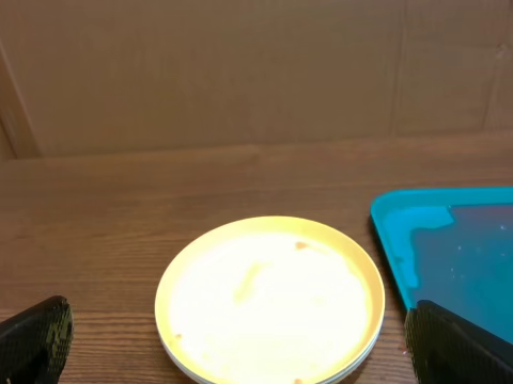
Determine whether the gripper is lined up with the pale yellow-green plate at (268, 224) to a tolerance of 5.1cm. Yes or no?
No.
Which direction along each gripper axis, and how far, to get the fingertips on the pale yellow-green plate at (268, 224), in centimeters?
2.9cm right / 11.8cm down / 24.2cm forward.
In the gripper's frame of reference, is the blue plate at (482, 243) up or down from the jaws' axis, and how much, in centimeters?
12.1cm down.
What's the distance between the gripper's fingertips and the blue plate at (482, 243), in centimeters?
Approx. 33.9cm.
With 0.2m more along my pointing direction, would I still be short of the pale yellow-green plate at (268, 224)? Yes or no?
Yes.
